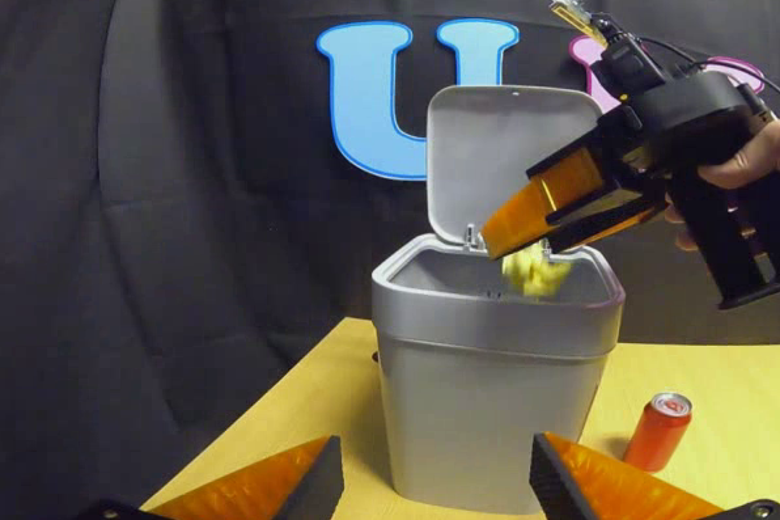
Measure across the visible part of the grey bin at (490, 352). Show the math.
Actual size ≈ 19.4 cm
Edges: (372, 299), (623, 299)
Apparent size = 623 - 372 = 251 px
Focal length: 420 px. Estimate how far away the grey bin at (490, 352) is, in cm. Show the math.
Depth = focal length * actual size / apparent size = 420 * 19.4 / 251 = 32.5 cm
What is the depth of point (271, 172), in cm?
72.6
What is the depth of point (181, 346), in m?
0.79
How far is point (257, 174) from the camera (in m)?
0.73
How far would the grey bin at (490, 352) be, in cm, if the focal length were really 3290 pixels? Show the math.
Depth = focal length * actual size / apparent size = 3290 * 19.4 / 251 = 254.3 cm
